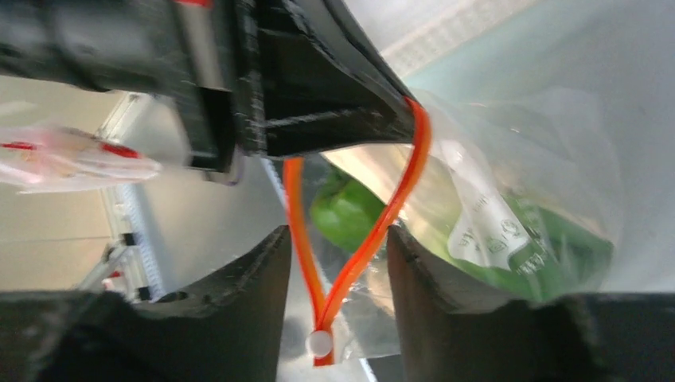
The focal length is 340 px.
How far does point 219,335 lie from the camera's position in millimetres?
65

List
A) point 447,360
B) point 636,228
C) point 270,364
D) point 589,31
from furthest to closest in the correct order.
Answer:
1. point 589,31
2. point 636,228
3. point 270,364
4. point 447,360

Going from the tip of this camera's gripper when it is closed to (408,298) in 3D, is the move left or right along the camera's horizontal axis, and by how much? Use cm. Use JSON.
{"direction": "right", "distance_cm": 2.3}

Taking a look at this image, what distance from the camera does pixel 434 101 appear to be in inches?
15.73

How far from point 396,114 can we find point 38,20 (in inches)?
4.93

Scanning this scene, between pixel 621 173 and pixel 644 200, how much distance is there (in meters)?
0.029

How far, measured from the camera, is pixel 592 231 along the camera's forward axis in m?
0.313

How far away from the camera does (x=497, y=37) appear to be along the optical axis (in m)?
0.367

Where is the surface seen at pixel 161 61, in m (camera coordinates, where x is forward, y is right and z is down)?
(0.098, -0.051, -0.038)

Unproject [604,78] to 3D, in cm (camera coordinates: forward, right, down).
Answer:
(31.6, 24.7, -10.7)

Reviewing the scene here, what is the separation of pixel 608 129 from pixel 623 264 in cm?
12.3

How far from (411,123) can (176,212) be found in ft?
1.951

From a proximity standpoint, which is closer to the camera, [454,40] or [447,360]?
[447,360]

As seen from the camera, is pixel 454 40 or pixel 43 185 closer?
pixel 454 40

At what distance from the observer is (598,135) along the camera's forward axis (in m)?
0.316

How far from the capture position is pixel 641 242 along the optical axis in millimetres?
295

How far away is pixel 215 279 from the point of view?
0.088 metres

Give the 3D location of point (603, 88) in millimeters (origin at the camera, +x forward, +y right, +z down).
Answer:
(316, 246, -97)

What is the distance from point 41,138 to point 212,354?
2.169ft

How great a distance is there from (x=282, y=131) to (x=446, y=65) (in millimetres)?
313

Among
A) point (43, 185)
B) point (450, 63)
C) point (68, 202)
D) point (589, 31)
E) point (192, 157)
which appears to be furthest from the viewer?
point (68, 202)

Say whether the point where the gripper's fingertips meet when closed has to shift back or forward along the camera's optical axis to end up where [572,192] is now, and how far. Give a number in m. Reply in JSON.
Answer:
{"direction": "forward", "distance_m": 0.174}

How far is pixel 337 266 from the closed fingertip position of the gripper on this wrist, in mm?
307

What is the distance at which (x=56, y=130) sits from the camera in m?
0.558

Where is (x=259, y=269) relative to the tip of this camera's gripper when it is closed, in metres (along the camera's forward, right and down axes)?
(-0.054, -0.022, 0.004)

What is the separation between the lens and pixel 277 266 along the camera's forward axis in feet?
0.395

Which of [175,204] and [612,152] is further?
[175,204]
